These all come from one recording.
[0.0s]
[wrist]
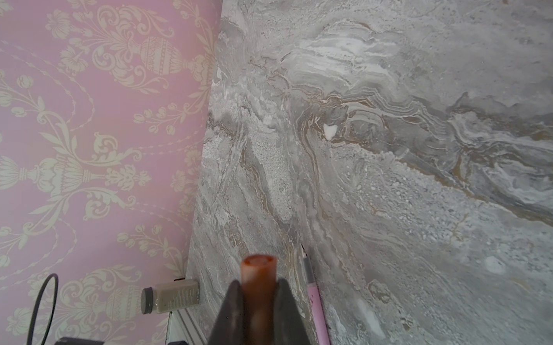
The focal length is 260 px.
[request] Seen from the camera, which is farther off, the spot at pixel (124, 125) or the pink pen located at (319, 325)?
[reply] The farther one is the spot at pixel (124, 125).
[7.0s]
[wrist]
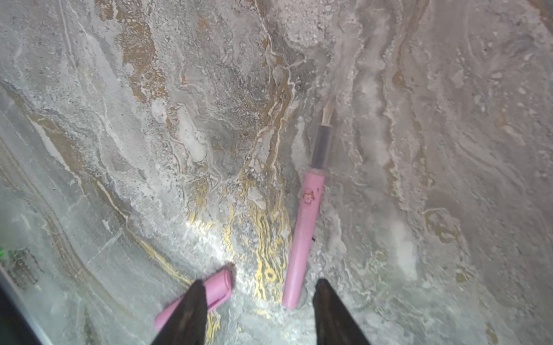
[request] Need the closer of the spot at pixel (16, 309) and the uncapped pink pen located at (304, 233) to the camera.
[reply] The uncapped pink pen located at (304, 233) is closest.
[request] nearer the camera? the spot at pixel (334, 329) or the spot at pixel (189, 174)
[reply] The spot at pixel (334, 329) is closer to the camera.
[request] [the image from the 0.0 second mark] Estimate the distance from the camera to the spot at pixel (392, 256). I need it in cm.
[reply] Looks like 25.1 cm.
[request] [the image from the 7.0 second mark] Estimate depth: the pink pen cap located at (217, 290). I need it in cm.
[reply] The depth is 17.3 cm.
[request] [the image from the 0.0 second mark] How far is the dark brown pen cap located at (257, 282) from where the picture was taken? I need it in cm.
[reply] 8.9 cm.
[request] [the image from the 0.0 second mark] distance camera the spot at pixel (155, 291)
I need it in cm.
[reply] It's 51.6 cm away.
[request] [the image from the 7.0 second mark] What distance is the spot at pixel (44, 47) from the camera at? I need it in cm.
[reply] I'd say 18.7 cm.
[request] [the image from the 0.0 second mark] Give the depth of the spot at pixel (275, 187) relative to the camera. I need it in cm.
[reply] 38.6 cm, roughly.
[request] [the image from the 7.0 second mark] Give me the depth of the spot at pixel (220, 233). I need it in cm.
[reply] 18.2 cm or so.
